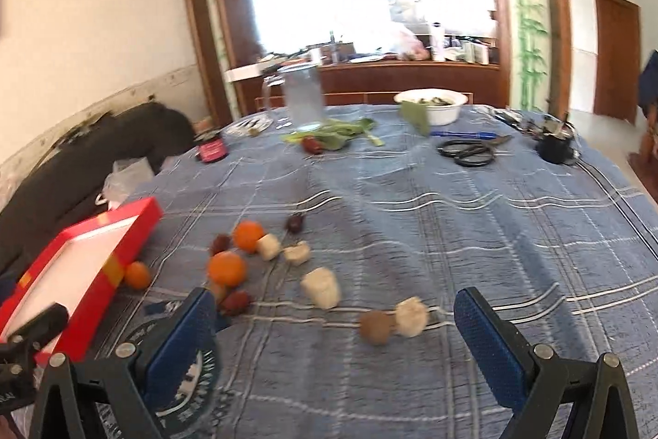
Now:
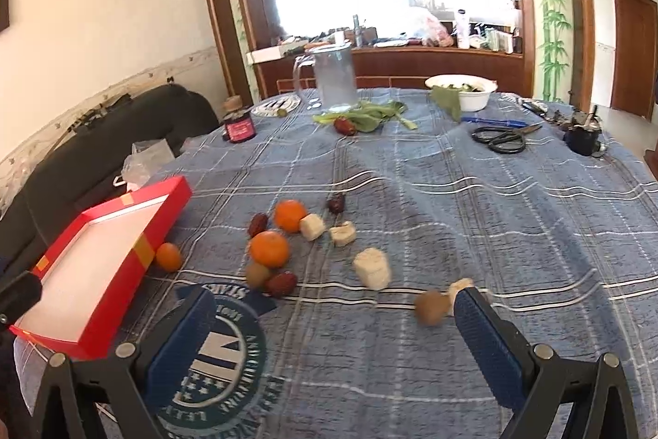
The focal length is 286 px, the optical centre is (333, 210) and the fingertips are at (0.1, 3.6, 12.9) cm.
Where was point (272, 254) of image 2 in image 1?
[229, 274]
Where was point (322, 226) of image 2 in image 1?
[279, 246]
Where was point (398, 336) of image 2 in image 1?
[344, 355]
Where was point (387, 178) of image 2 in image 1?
[345, 197]
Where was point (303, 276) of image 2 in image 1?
[258, 295]
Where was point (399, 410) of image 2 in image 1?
[341, 426]
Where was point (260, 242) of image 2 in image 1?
[218, 262]
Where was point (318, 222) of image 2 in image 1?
[274, 242]
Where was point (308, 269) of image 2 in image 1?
[263, 288]
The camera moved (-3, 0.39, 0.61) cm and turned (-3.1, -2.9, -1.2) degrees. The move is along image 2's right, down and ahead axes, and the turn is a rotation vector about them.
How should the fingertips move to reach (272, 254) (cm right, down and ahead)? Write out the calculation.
Match in image 1: (229, 274)
Lens distortion: too large to triangulate
Estimated depth: about 23.6 cm
Right of the camera = (x - centre x) * depth / focal length = (272 - 333) * 23.6 / 286 = -5.0 cm
Down from the camera = (y - centre y) * depth / focal length = (254 - 210) * 23.6 / 286 = 3.6 cm
From the fingertips = (right, down, depth) - fingertips = (-5.0, 3.6, 23.6) - (0.1, 3.6, 12.9) = (-5.1, 0.0, 10.7) cm
Is that point where the fingertips would close? no
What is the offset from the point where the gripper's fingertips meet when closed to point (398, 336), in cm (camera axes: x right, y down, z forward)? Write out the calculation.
Match in image 1: (344, 355)
Lens distortion: too large to triangulate
Estimated depth: about 18.0 cm
Right of the camera: about 4.5 cm
Down from the camera: about 8.7 cm
From the fingertips = (right, down, depth) - fingertips = (4.5, 8.7, 18.0) - (0.1, 3.6, 12.9) = (4.4, 5.1, 5.1) cm
Is that point where the fingertips would close? no
